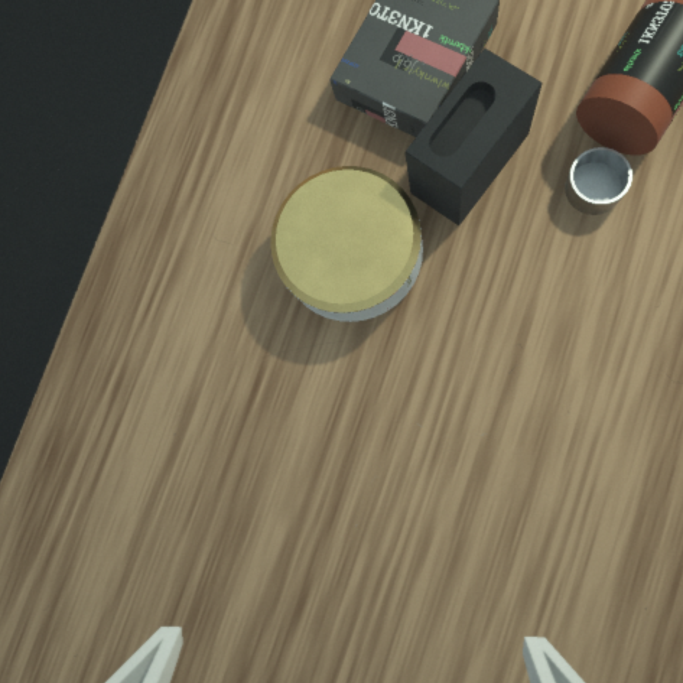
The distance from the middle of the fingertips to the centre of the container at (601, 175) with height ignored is 22 cm.
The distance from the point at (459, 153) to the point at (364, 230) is 6 cm.
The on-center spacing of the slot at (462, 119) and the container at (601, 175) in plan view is 8 cm.
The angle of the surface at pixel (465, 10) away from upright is 90 degrees.
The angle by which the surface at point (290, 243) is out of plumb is 90 degrees.
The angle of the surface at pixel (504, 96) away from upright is 90 degrees.
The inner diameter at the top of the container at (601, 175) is 3 cm.
